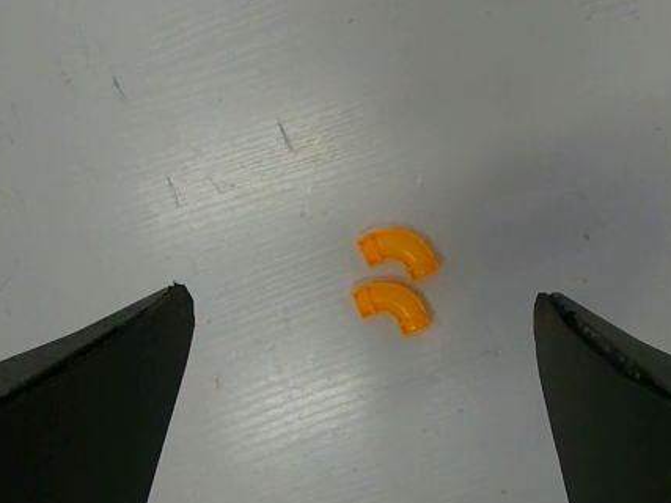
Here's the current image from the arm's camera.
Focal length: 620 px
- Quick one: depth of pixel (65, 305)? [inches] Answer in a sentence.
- The camera is separated from pixel (65, 305) by 13.2 inches.
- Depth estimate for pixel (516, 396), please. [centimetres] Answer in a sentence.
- The z-distance from the camera to pixel (516, 396) is 31.7 centimetres.
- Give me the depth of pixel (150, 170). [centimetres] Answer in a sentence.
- Along the camera's viewing axis, pixel (150, 170) is 32.0 centimetres out.
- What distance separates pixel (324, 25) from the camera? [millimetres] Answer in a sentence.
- The camera is separated from pixel (324, 25) by 301 millimetres.
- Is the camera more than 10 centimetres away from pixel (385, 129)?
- Yes
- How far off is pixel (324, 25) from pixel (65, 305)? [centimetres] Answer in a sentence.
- The straight-line distance between pixel (65, 305) and pixel (324, 25) is 19.8 centimetres.
